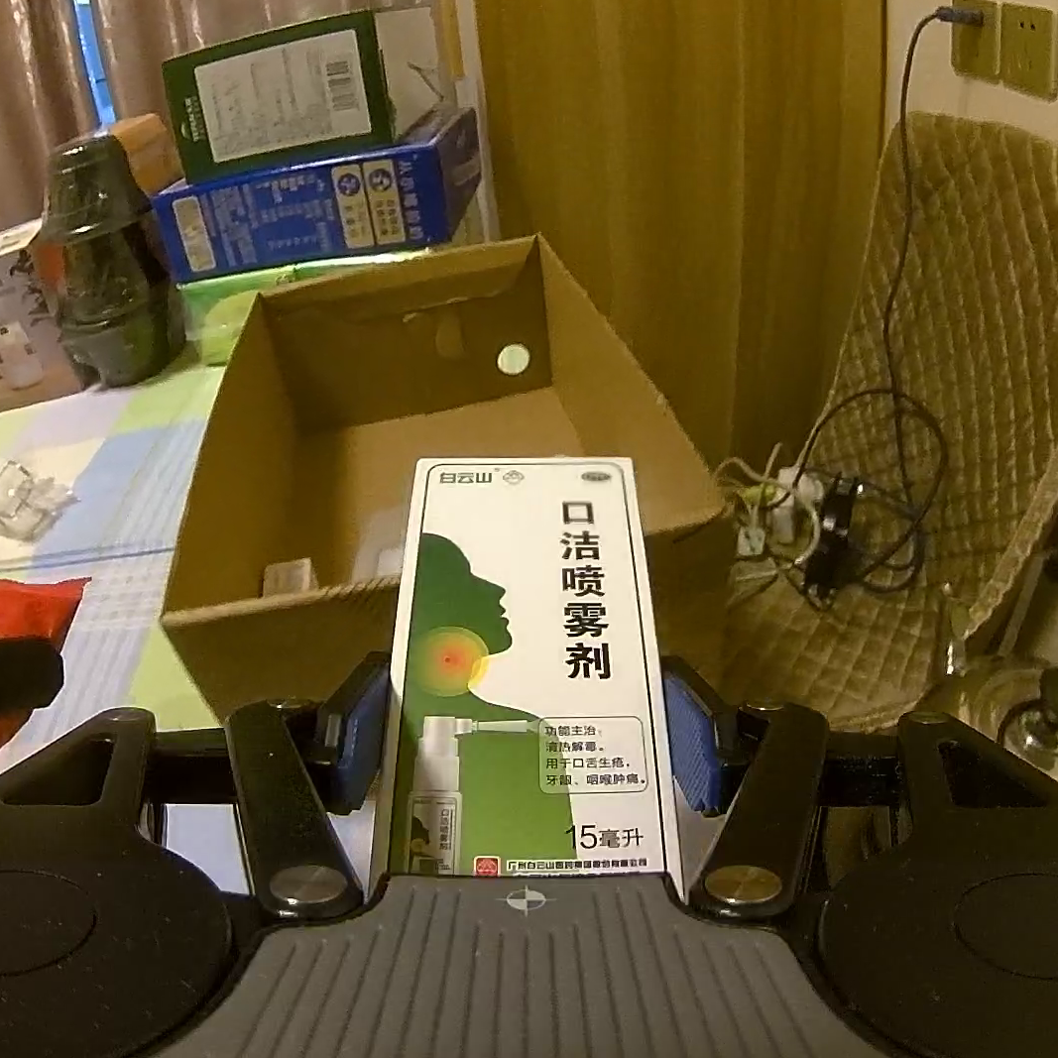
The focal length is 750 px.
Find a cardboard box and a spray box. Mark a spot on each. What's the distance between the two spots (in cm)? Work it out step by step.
Cardboard box: at (330, 86), depth: about 54.2 cm
Spray box: at (529, 740), depth: about 12.5 cm
Difference in the image plane: about 41.7 cm
Depth difference = 54.2 - 12.5 = 41.7 cm
Total distance = sqrt(difference in the image plane^2 + depth difference^2) = sqrt(41.7^2 + 41.7^2) = 59.0 cm
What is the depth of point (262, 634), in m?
0.253
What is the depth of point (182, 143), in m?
0.570
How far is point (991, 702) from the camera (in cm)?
48.4
